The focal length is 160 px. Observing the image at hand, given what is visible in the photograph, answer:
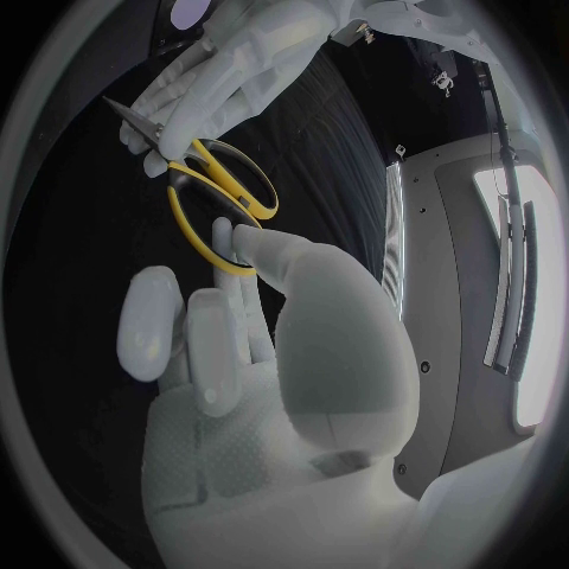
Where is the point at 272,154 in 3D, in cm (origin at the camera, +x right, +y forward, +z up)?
(-3.5, 60.9, 44.7)

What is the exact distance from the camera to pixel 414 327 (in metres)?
1.032

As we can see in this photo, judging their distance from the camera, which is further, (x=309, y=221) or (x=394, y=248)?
(x=394, y=248)

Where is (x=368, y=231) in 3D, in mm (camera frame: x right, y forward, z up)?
(763, 1240, 360)

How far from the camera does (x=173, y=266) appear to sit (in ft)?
1.279

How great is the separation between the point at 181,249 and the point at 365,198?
1460 mm

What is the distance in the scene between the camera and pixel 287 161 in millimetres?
664

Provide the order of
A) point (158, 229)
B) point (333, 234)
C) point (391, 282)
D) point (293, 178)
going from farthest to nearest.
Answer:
point (391, 282) → point (333, 234) → point (293, 178) → point (158, 229)

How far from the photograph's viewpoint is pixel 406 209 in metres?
1.486

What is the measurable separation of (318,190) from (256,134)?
0.401 m

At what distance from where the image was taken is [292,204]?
67.6cm

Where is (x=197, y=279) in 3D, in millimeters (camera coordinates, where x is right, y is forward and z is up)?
(-243, 433, 10)

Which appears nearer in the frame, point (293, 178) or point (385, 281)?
point (293, 178)

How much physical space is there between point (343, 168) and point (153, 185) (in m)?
1.149

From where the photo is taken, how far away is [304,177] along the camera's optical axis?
0.731 m

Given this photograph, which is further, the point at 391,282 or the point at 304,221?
the point at 391,282

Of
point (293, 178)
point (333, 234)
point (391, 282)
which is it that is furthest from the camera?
point (391, 282)

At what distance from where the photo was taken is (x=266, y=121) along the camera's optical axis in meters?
0.589

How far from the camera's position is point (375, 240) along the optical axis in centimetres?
135.0

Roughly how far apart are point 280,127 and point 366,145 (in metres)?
1.505

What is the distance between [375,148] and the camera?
5.606 ft

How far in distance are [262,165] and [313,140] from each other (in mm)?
458

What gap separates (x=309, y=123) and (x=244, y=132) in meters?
0.514
